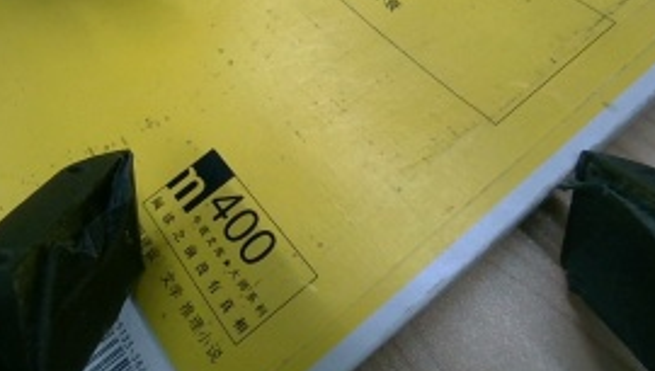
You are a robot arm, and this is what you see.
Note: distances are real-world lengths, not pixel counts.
line length the spot at 294,238 to the spot at 285,10: 54 millimeters
the spot at 285,10 rearward offset from the spot at 297,146: 20 millimeters
the spot at 348,168–the spot at 231,204 distance: 22 millimeters
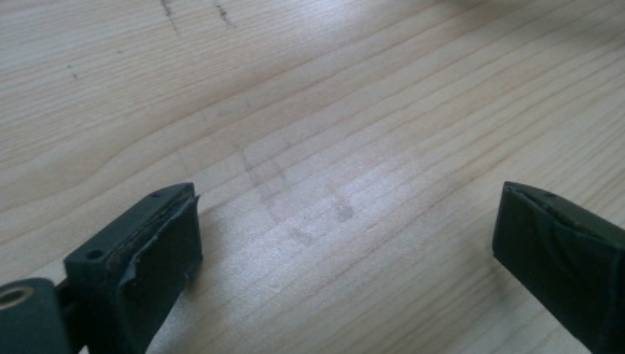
line length the spot at 358,198 to the spot at 319,252: 23 millimeters
the spot at 603,80 rearward offset from the spot at 358,198: 27 millimeters
the spot at 232,241–the spot at 608,34 distance: 188 millimeters
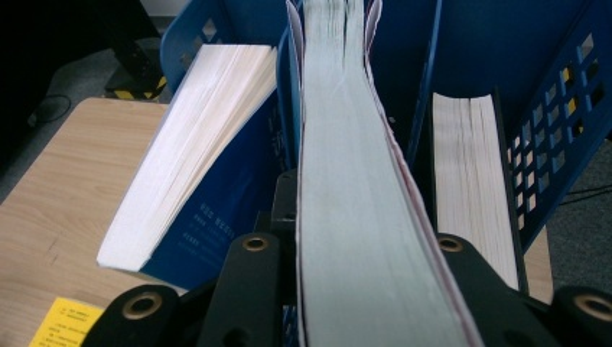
line length the spot at 248,117 to the spot at 466,109: 147 millimeters
the spot at 48,18 rearward offset from the spot at 466,109: 1121 millimeters
the spot at 48,18–the spot at 178,84 distance: 1617 millimeters
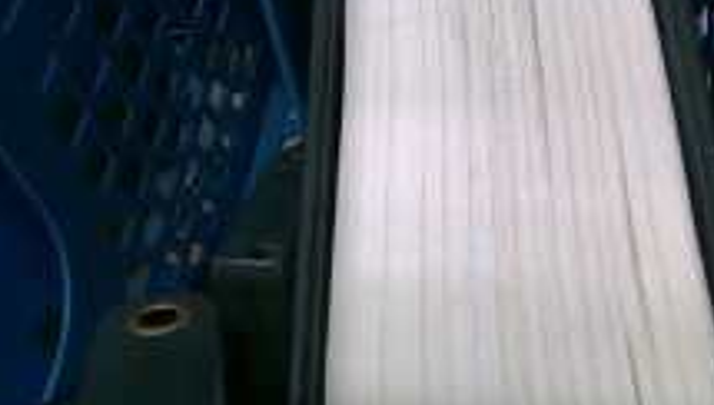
line length the spot at 642,141 to the spot at 592,400: 27 millimeters
the spot at 430,267–the spot at 4,220 distance: 197 millimeters
